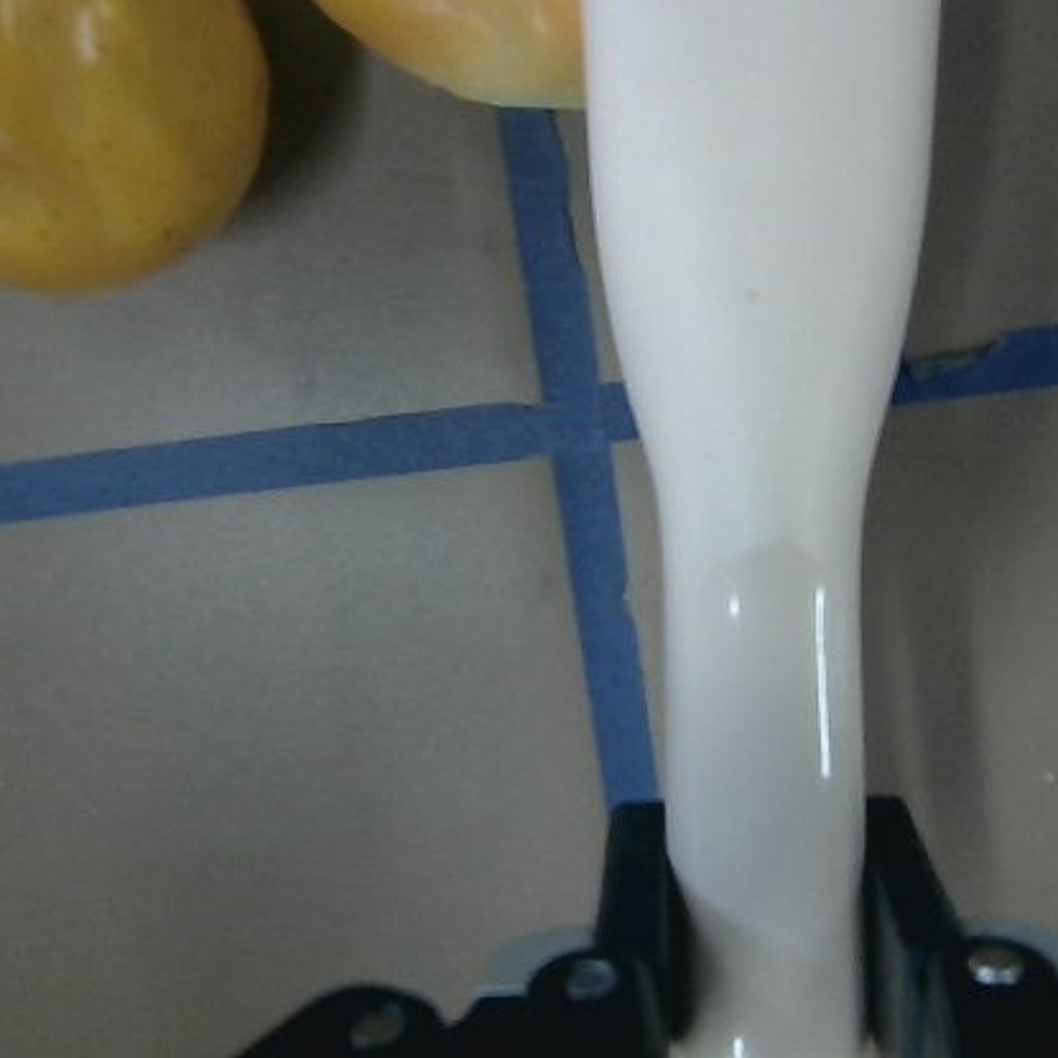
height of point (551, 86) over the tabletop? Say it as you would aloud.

Two centimetres

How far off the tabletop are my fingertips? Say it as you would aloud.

Five centimetres

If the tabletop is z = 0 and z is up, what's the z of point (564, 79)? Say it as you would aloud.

Two centimetres

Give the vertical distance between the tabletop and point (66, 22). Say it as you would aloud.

Four centimetres

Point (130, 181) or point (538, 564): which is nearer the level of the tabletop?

Point (538, 564)

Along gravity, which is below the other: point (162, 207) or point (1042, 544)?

Point (1042, 544)

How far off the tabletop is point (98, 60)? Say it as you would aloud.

Four centimetres

